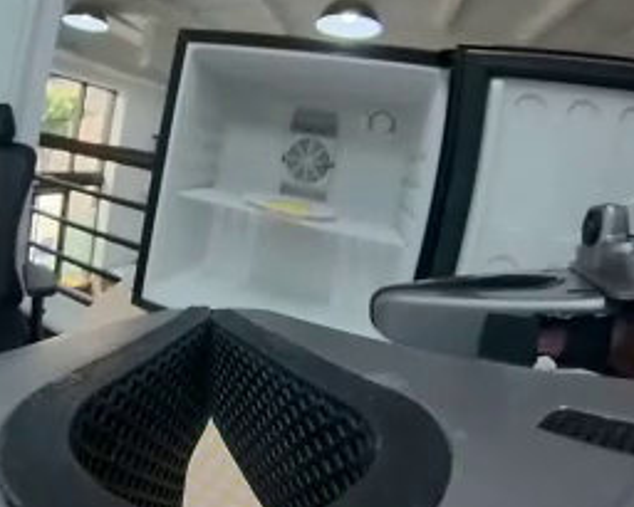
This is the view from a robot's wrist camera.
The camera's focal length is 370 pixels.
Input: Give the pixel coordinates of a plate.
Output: (x=288, y=211)
